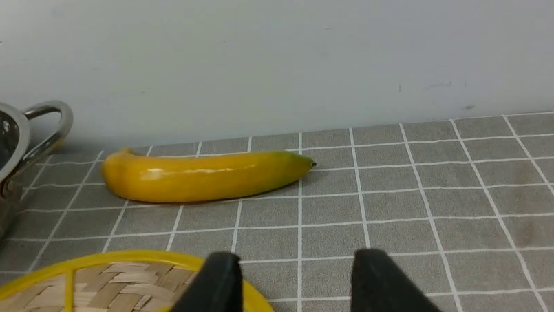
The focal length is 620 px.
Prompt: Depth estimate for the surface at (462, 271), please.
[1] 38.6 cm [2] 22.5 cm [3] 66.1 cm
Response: 1

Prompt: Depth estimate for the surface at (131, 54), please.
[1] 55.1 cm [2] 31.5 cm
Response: 1

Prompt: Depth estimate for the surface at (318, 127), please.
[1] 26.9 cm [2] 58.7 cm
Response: 2

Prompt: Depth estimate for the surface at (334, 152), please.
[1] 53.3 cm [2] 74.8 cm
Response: 1

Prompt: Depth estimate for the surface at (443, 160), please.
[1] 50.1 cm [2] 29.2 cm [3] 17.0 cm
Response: 1

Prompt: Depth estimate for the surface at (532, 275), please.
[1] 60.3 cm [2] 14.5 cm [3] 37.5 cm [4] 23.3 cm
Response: 3

